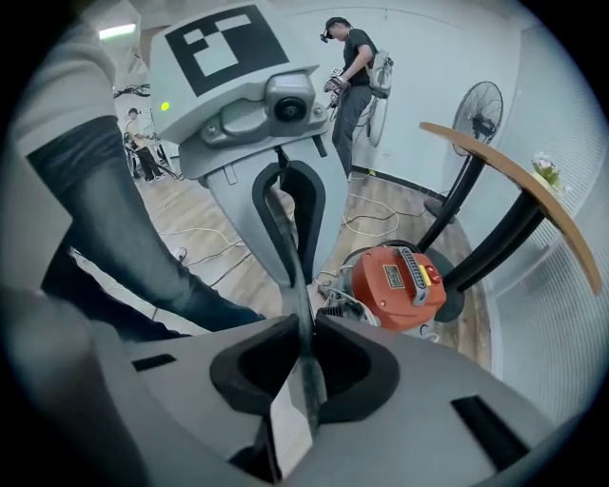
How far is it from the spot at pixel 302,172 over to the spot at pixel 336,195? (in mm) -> approx. 34 mm
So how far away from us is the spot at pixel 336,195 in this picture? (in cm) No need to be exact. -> approx. 12 cm
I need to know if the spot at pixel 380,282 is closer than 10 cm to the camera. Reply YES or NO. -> NO
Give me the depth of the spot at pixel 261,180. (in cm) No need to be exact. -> approx. 10 cm
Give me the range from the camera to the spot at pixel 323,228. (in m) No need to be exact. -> approx. 0.12 m
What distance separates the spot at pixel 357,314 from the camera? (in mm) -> approx. 280 mm
